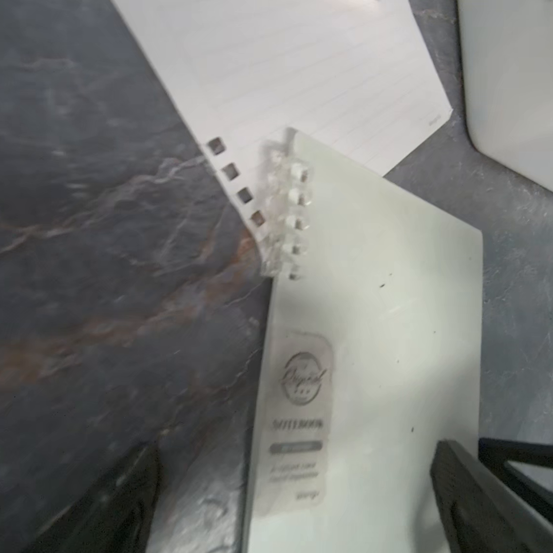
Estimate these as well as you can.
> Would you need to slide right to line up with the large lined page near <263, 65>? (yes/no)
No.
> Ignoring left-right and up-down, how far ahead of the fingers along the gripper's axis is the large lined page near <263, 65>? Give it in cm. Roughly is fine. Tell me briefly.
About 9 cm, forward only.
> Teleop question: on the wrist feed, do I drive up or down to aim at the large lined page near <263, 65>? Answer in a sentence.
Camera frame says up.
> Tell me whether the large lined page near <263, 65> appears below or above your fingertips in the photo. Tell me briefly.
The large lined page near <263, 65> appears above the fingertips in the photo.
